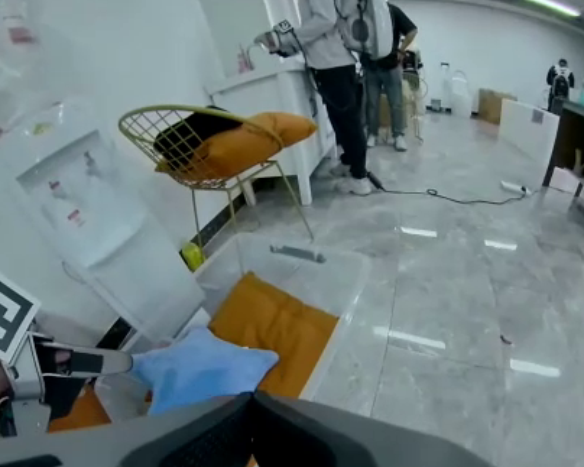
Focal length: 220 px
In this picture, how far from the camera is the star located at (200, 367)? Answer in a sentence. The star located at (200, 367) sits 342 millimetres from the camera.
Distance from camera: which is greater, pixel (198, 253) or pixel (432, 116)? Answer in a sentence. Out of pixel (198, 253) and pixel (432, 116), the one further from the camera is pixel (432, 116).
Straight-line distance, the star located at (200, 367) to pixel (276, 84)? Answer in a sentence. A straight line from the star located at (200, 367) to pixel (276, 84) would be 1255 millimetres long.
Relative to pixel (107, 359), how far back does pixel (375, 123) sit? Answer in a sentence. The front-to-back separation from pixel (107, 359) back to pixel (375, 123) is 2130 millimetres.
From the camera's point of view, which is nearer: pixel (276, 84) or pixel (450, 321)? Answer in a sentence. Weighing pixel (276, 84) against pixel (450, 321) for camera distance, the nearer is pixel (450, 321).
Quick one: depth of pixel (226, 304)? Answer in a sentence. Pixel (226, 304) lies at roughly 634 millimetres from the camera.
